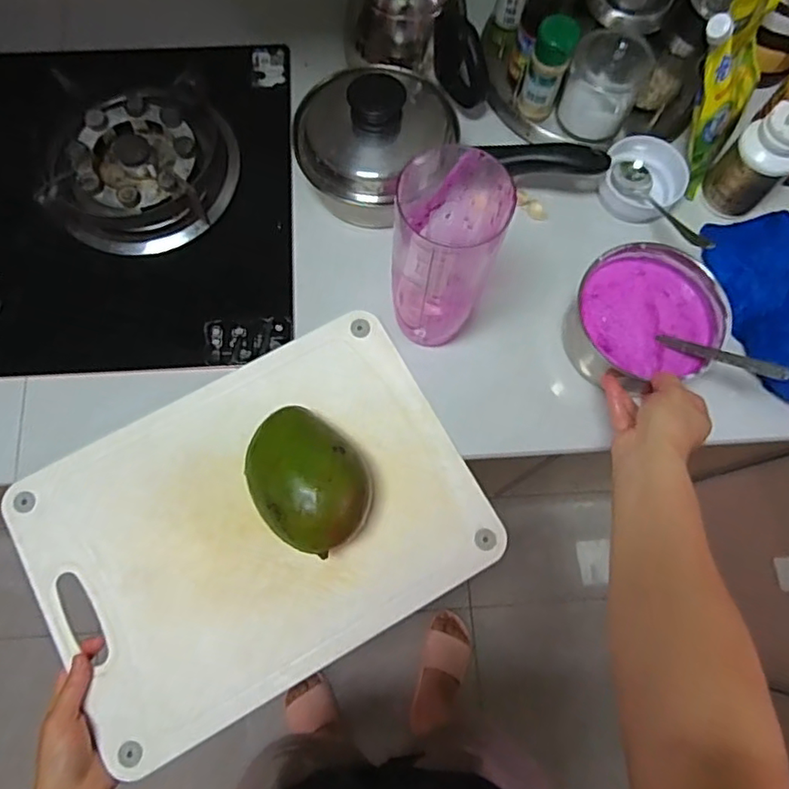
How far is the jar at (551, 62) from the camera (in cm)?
62.2
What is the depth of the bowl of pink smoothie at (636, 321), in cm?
58.6
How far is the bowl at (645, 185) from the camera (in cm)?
65.1
